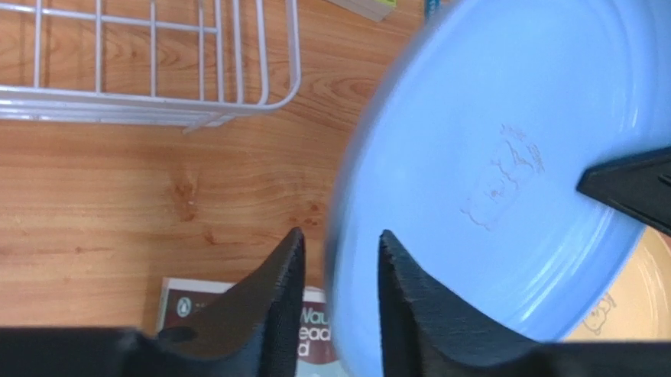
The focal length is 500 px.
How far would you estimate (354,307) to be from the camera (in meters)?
0.163

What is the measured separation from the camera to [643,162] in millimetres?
234

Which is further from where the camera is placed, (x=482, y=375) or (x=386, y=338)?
(x=386, y=338)

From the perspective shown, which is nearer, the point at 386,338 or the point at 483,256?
the point at 386,338

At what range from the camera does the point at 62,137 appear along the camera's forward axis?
0.976 ft

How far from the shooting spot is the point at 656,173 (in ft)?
0.771

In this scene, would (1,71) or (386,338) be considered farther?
(1,71)

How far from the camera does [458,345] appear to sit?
2.65 inches

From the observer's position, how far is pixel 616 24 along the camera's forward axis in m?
0.204

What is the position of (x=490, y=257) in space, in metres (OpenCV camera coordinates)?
(0.071, 0.032, 0.227)

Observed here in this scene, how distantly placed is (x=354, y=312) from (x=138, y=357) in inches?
5.12

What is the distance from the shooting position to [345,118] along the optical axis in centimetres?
38.5

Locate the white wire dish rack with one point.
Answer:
(78, 92)

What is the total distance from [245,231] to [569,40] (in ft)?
0.749

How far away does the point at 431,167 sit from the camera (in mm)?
184

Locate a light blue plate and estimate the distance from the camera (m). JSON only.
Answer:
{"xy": [537, 127], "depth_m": 0.219}

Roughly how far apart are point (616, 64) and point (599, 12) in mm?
34

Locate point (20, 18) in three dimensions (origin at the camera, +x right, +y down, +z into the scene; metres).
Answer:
(-0.189, -0.102, 0.296)

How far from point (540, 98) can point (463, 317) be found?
157 mm
